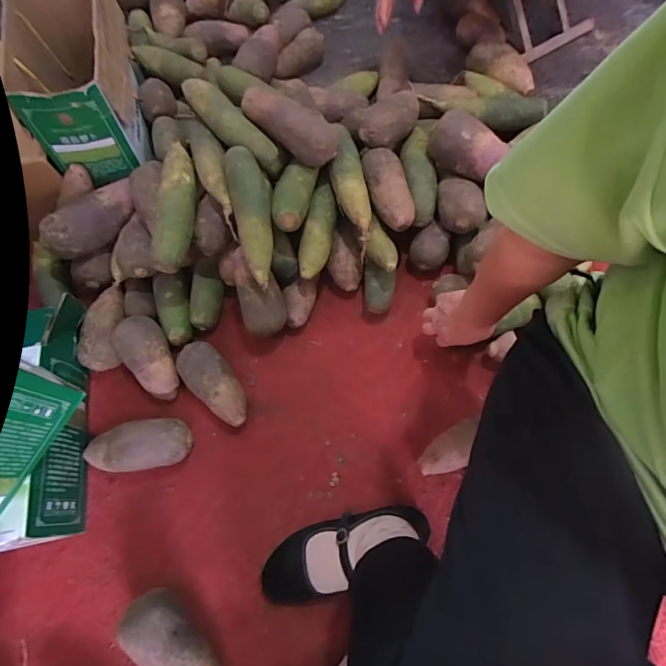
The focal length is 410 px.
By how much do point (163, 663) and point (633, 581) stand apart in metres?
0.545

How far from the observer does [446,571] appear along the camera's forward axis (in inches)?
11.45

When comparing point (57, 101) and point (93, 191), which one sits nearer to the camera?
point (57, 101)

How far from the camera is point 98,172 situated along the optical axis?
77.1cm

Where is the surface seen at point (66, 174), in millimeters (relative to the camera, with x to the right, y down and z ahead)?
(-470, -280, 730)

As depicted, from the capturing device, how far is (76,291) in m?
0.807

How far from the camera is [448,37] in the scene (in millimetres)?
971

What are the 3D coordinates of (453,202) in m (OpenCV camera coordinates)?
(0.197, -0.213, 0.677)

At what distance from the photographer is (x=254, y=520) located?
633 mm

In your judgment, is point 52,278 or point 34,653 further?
point 52,278

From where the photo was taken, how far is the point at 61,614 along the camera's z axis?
0.607 metres

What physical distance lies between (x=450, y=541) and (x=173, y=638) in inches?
17.64

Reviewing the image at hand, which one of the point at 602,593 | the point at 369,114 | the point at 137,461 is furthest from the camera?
the point at 369,114

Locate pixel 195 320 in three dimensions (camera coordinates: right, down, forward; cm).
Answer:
(-23.7, -2.1, 71.4)

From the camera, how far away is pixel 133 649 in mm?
527

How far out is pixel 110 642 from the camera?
0.589 metres

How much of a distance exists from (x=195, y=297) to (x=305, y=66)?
60.6cm

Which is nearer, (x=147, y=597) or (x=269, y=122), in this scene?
(x=147, y=597)

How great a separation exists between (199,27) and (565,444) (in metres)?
1.131

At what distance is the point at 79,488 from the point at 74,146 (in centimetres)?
57.2

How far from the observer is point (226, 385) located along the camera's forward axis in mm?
654

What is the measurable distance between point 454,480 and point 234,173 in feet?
1.872

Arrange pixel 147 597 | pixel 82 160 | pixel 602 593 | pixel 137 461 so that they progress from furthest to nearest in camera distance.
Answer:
1. pixel 82 160
2. pixel 137 461
3. pixel 147 597
4. pixel 602 593
